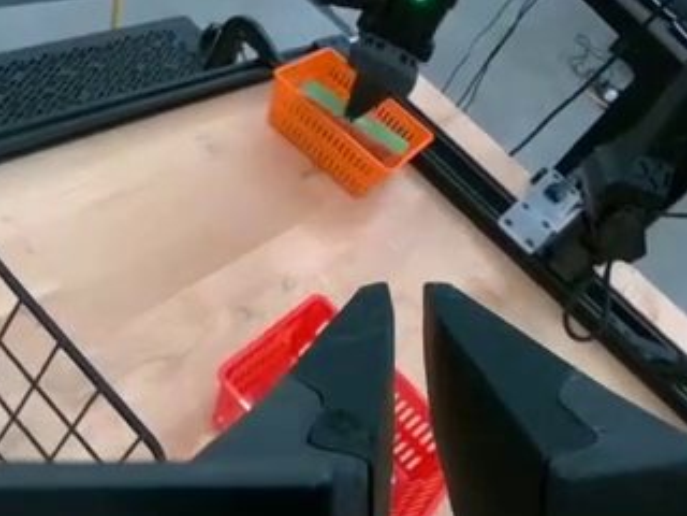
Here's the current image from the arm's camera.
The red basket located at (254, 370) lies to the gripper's left.
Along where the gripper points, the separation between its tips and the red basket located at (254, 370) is 12.0 inches.
